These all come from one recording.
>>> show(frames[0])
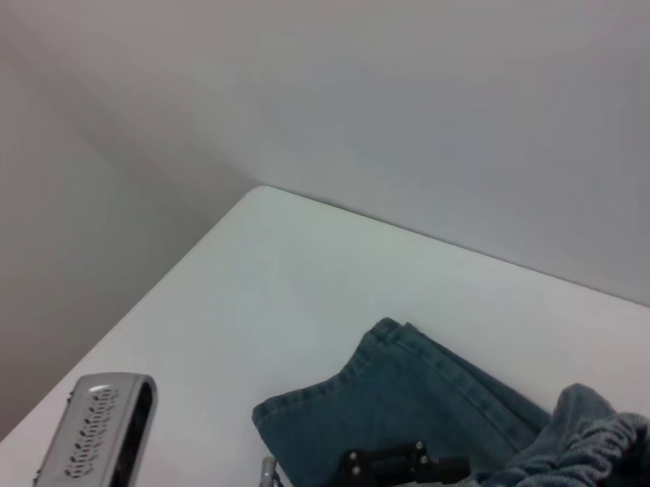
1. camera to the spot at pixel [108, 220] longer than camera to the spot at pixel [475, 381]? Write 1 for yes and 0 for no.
1
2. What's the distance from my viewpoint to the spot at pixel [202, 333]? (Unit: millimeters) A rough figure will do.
749 millimeters
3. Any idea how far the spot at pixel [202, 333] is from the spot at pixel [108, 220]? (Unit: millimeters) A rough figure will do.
894 millimeters
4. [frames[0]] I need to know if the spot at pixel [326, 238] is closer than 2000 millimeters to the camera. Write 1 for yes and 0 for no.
1
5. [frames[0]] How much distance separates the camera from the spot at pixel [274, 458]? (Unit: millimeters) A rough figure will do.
554 millimeters
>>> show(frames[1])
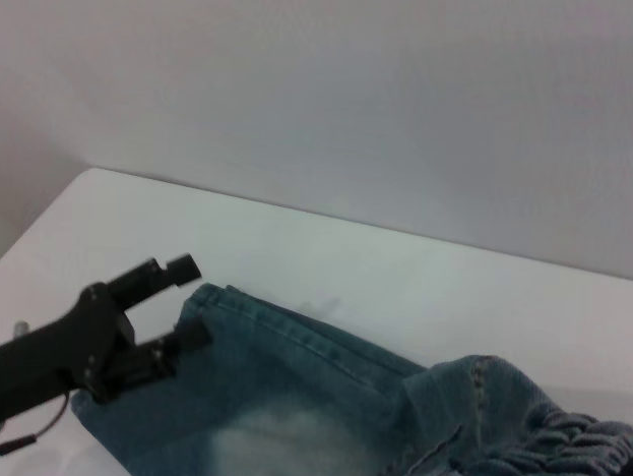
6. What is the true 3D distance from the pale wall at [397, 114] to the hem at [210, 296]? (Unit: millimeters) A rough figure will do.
274 millimeters
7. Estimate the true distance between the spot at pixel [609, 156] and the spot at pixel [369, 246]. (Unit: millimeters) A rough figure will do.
242 millimeters
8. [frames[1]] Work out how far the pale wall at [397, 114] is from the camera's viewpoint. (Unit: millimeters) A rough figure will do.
408 millimeters
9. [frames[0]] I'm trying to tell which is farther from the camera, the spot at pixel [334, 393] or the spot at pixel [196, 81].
the spot at pixel [196, 81]
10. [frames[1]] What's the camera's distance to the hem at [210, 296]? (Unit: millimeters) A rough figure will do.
587 millimeters
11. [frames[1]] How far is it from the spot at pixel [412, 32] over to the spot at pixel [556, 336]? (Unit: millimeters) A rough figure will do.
224 millimeters
